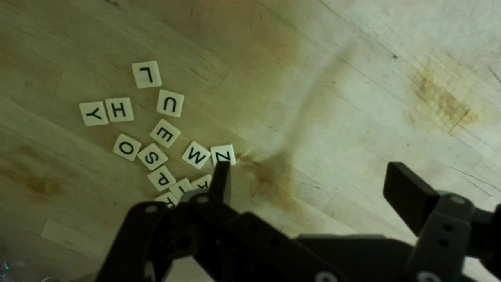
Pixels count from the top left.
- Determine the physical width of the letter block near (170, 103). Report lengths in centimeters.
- 1.9 centimeters
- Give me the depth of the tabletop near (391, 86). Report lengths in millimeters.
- 222 millimeters
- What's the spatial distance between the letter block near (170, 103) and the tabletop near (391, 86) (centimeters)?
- 17.2 centimeters
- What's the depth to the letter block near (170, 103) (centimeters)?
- 22.4 centimeters
